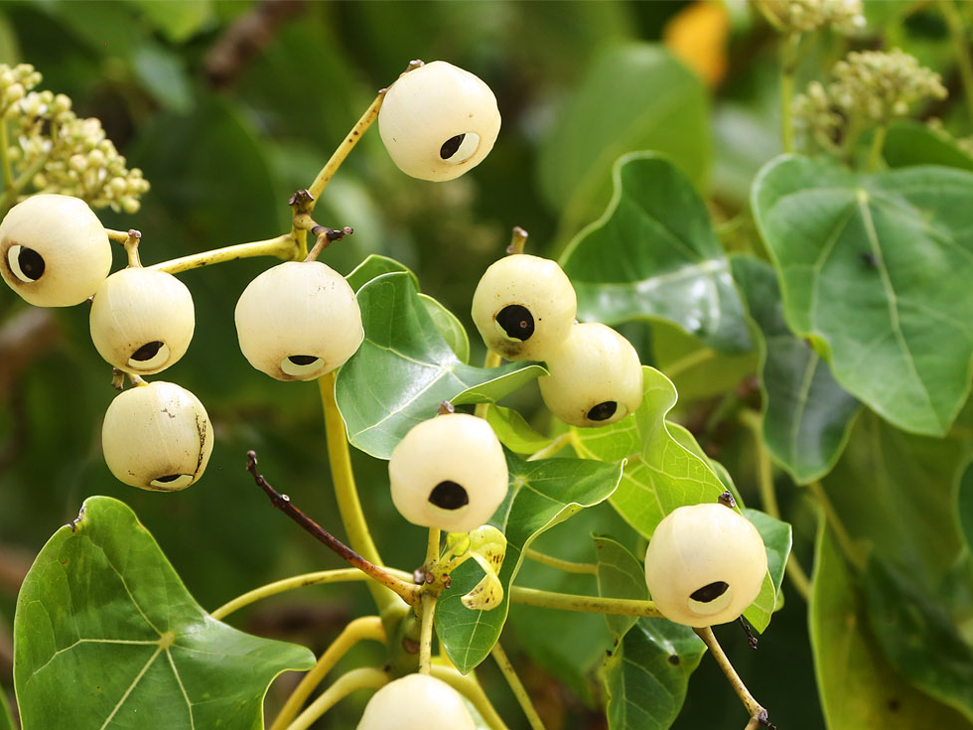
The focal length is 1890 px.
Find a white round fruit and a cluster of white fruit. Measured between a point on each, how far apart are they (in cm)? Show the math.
White round fruit: at (298, 321), depth ≈ 38.2 cm
Cluster of white fruit: at (430, 453), depth ≈ 36.9 cm
Difference across the image ≈ 3.9 cm
Depth difference = 38.2 - 36.9 = 1.3 cm
Distance = sqrt(difference across the image^2 + depth difference^2) = sqrt(3.9^2 + 1.3^2) = 4.1 cm
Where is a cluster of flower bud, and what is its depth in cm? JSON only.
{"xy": [37, 132], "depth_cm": 48.1}
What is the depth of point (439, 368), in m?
0.42
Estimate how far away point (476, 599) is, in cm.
39.2
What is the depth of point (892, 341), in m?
0.53
